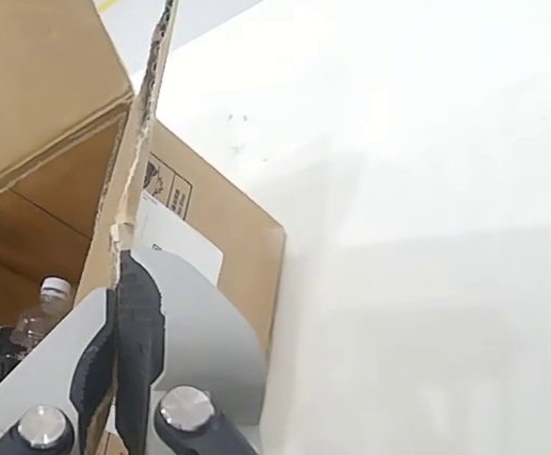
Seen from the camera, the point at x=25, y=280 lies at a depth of 0.436 meters.
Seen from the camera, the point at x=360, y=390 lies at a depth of 0.308 meters.
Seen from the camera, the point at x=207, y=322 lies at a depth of 0.102 meters.
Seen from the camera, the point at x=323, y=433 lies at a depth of 0.306 meters.
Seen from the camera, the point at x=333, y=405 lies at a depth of 0.312 meters.
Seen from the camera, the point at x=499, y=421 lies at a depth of 0.265 meters.
